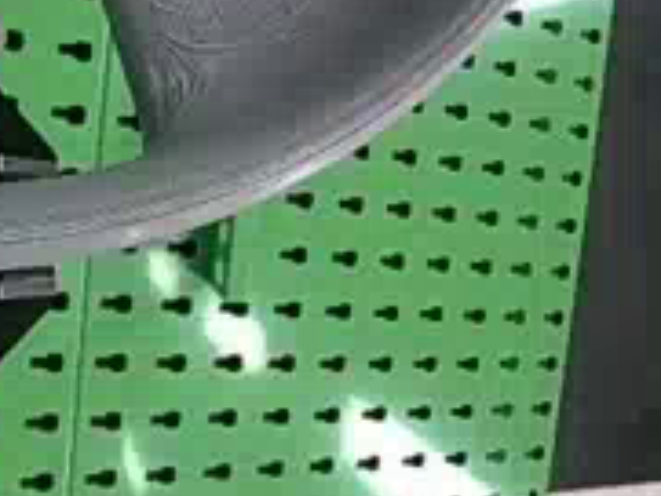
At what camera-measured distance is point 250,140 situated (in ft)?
0.457

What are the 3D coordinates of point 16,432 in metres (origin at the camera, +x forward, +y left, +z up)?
(0.643, 0.249, -0.146)

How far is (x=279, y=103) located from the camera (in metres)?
0.148

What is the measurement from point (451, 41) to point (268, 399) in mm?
603

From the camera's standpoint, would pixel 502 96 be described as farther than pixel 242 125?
Yes

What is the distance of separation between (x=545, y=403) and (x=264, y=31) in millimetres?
761

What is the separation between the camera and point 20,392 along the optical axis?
0.640 meters

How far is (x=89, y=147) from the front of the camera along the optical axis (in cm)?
63.4

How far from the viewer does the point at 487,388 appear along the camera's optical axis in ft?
2.650

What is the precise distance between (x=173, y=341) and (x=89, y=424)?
9.5 cm

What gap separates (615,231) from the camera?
36.75 inches

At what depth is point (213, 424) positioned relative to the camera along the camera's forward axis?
0.703 metres

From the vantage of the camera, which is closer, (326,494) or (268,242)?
(268,242)

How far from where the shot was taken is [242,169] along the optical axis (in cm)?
13.6

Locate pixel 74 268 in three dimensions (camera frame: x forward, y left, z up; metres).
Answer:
(0.644, 0.204, -0.016)

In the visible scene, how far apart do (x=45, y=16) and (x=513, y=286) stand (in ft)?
1.639

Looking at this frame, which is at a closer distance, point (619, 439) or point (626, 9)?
point (626, 9)

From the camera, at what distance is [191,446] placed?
69.9cm

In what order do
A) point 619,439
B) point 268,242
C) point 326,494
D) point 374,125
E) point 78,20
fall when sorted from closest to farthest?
point 374,125 < point 78,20 < point 268,242 < point 326,494 < point 619,439

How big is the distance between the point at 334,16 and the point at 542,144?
2.216ft

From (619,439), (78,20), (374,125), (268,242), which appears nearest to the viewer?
(374,125)

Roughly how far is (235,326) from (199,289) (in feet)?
0.154

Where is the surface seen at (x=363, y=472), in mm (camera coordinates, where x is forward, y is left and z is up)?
(765, -33, -216)
